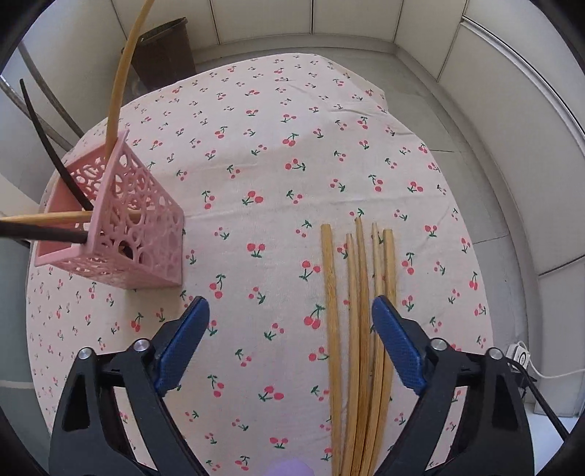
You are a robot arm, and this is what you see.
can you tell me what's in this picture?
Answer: a black gripper reaches over a white cloth with a small red and green print, where several thin wooden sticks lie side by side near a pink basket-like holder.
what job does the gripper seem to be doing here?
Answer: sorting or picking up chopsticks
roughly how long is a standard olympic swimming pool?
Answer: 50 metres
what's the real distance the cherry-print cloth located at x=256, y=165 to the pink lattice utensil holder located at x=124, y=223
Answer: 12.5 cm.
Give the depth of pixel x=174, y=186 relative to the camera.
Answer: 19.0 cm.
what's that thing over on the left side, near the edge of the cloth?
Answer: it's a pink plastic holder with holes in its sides.
